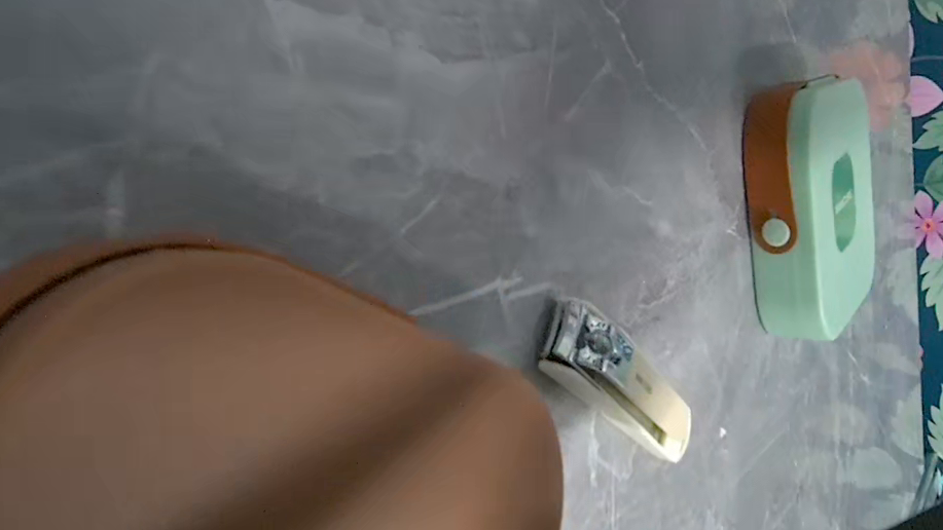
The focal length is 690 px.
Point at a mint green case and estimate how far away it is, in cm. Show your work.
Pixel: (809, 284)
Endpoints: (808, 84), (816, 339)
Apparent span = √((816 − 808)² + (339 − 84)²) = 255 px
True span ≈ 9.6 cm
Distance = focal length × true span / apparent span = 690 × 9.6 / 255 = 26.0 cm
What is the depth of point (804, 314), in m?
0.278
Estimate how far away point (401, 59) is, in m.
0.134
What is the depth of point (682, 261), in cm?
23.1
